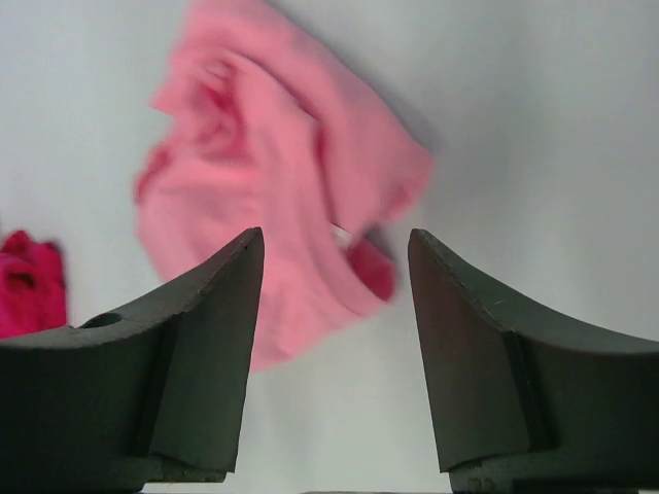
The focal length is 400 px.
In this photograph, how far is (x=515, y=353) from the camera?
0.209 ft

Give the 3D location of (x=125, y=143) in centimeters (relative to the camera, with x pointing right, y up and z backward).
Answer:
(-25.5, 11.1, -48.4)

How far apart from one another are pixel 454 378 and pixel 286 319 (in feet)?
0.725

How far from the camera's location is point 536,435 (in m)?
0.058

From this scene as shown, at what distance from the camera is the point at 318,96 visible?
289 millimetres

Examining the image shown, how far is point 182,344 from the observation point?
0.253 feet

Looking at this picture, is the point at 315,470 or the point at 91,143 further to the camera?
the point at 91,143

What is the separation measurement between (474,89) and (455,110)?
17 mm

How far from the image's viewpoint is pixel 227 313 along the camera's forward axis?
103 millimetres

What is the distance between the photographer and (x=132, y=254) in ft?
1.543

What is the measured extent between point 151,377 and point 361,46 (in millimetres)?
304

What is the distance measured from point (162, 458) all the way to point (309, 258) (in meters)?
0.216

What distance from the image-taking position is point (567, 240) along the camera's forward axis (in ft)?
0.772

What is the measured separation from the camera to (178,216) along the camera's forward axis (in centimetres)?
32.8

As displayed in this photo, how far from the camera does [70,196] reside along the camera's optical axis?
55.4cm

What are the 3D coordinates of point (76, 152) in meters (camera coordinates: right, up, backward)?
(-0.356, 0.113, -0.546)

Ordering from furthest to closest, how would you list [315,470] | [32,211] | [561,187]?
[32,211] > [315,470] > [561,187]

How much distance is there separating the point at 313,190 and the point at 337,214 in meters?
0.023

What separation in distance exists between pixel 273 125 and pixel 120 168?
0.286 metres

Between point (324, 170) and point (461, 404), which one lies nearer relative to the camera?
point (461, 404)

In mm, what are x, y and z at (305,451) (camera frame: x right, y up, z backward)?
(-28, -177, -330)

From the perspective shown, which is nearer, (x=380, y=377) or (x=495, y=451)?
(x=495, y=451)

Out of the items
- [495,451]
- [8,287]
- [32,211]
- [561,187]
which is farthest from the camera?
[32,211]
